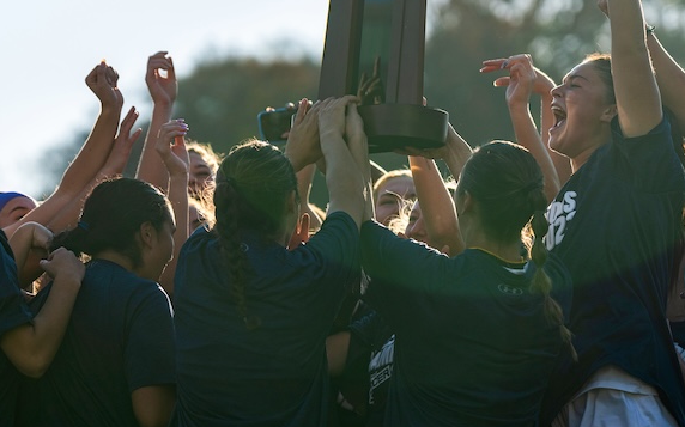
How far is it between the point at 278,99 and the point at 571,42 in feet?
37.6

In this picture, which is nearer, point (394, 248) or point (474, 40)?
point (394, 248)

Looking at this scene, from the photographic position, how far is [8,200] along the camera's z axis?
12377mm

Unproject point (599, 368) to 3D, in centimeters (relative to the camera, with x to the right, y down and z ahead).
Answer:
(84, 51, 821)

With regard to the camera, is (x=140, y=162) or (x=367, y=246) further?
(x=140, y=162)

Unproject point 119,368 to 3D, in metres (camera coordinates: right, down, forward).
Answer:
(-0.76, 0.53, 8.51)

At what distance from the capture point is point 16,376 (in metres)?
8.54

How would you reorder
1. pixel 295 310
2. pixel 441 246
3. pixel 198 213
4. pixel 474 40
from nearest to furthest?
pixel 295 310
pixel 441 246
pixel 198 213
pixel 474 40

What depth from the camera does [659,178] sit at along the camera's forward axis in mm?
8206

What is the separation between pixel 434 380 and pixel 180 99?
69947 millimetres

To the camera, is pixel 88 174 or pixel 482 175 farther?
pixel 88 174

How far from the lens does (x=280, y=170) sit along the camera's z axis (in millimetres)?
7940

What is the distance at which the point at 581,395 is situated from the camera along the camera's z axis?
839 cm

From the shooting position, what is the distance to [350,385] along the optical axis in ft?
31.5

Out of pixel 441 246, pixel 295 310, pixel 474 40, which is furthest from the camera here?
pixel 474 40

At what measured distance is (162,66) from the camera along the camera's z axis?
36.1 feet

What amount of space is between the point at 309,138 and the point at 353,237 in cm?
55

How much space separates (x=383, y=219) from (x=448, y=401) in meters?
4.89

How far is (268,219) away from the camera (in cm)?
795

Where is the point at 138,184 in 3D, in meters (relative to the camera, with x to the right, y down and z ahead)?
(-0.73, -0.10, 8.89)

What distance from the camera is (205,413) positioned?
25.6 ft

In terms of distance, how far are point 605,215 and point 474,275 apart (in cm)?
66

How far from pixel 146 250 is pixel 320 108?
3.15 ft
